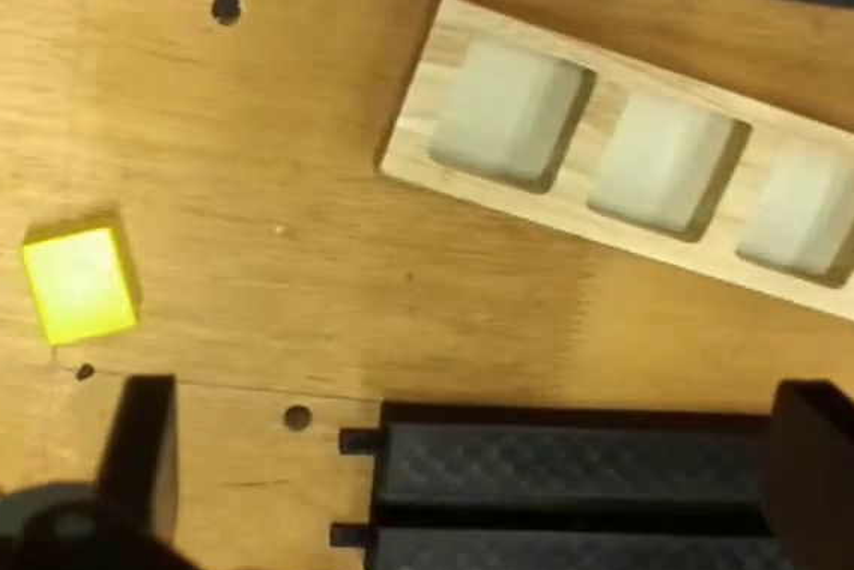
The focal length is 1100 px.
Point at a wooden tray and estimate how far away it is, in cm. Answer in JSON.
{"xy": [693, 244], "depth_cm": 33.3}
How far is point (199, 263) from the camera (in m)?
0.338
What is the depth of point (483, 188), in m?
0.323
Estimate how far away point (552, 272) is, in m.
0.347
